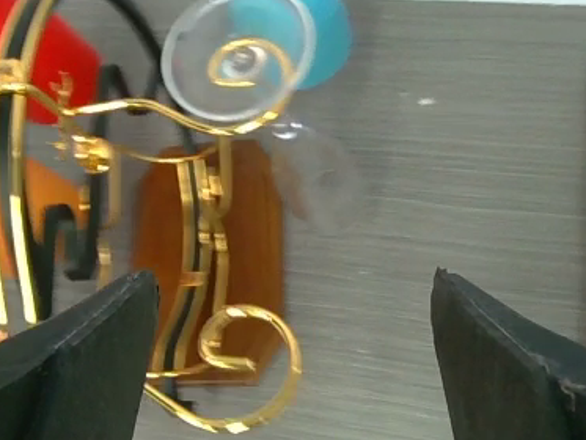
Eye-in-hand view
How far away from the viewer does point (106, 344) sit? 11.3 cm
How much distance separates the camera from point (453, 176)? 52.2 cm
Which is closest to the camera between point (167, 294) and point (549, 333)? point (549, 333)
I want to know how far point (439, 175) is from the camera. 52.5 cm
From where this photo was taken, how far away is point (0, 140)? 27.1 cm
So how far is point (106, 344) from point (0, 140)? 19.3 cm
